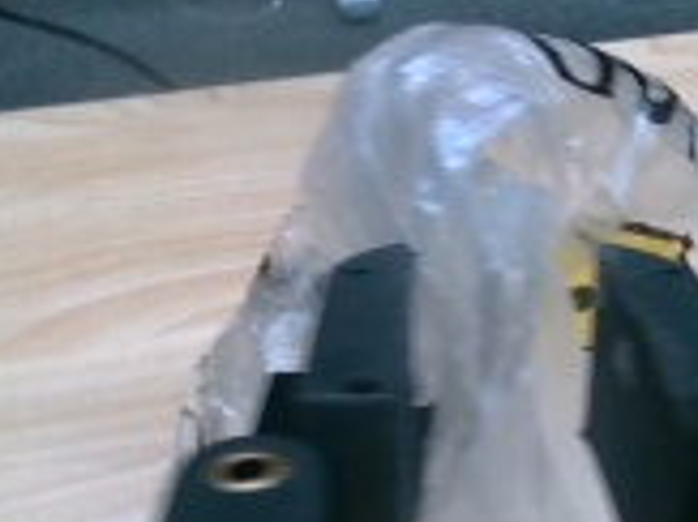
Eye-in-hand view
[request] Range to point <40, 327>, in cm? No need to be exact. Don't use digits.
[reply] Thirty-two centimetres
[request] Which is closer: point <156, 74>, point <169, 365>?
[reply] Point <169, 365>
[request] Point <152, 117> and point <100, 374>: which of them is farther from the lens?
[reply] Point <152, 117>
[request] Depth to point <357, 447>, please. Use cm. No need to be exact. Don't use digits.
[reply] Eight centimetres
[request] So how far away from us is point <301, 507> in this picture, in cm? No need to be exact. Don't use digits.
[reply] Six centimetres
